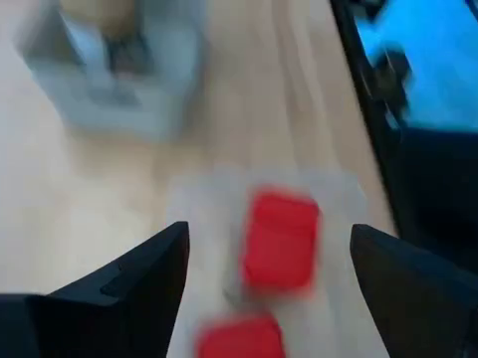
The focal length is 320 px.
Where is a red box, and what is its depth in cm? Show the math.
Position in the image: (246, 337)
Edges: (200, 336), (281, 336)
Span in pixels = 281 - 200 = 81 px
Actual span: about 4.4 cm
Distance from the camera = focal length * actual span / span in pixels = 320 * 4.4 / 81 = 17.4 cm
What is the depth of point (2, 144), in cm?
29.4
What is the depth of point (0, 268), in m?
0.247
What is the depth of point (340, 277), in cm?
28.8
